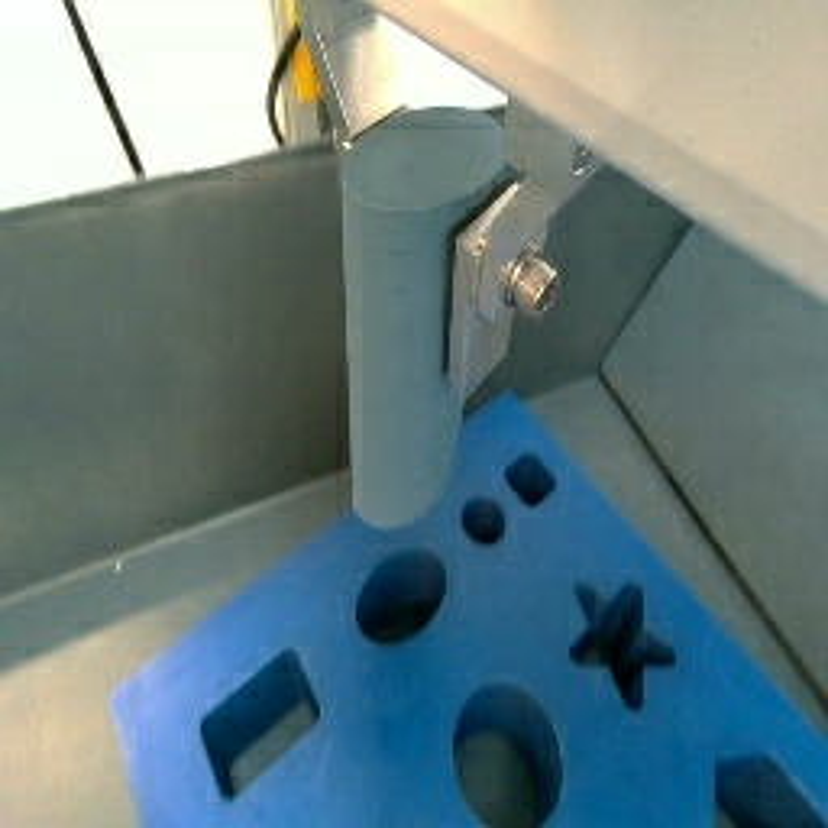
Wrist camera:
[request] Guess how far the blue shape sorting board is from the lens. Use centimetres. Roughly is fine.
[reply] 21
